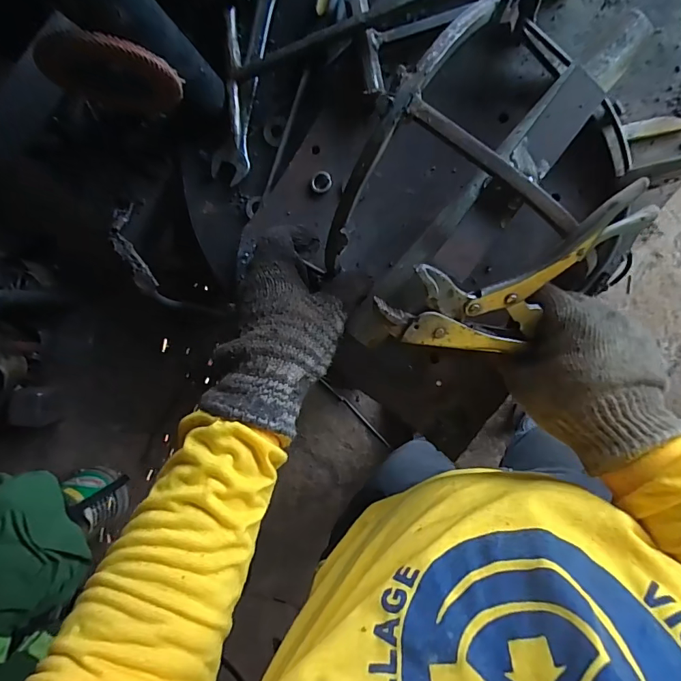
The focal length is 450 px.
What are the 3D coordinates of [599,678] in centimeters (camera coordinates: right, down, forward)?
(10.1, 13.2, 17.5)

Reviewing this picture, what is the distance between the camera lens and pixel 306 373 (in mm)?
314

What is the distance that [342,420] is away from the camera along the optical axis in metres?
1.257

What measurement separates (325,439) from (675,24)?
3.618 ft

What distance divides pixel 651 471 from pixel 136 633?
310 millimetres

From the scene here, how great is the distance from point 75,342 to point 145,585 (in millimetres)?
1268

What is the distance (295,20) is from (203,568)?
1.520 ft

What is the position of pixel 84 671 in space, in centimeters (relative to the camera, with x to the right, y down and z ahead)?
(-13.4, 17.4, 23.5)

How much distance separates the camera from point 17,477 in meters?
1.092

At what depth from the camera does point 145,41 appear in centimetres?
31.1

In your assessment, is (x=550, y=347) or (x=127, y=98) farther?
(x=127, y=98)

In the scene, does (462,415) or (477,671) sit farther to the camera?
(462,415)

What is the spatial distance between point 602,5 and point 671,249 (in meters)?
0.961

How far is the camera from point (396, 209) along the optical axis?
0.395 m

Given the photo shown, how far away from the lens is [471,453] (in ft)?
4.069

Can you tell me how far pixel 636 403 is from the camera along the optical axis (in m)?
0.286

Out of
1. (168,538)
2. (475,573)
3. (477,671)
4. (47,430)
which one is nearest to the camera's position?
(477,671)

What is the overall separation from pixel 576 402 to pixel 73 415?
58.21 inches

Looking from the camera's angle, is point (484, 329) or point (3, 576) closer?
point (484, 329)

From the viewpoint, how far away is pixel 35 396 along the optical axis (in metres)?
1.292

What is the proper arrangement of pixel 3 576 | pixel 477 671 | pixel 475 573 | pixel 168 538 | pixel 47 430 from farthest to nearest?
pixel 47 430 > pixel 3 576 > pixel 168 538 > pixel 475 573 > pixel 477 671

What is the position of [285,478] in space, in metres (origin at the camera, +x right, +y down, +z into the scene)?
(-0.156, 0.392, 1.268)

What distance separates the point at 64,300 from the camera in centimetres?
131.2
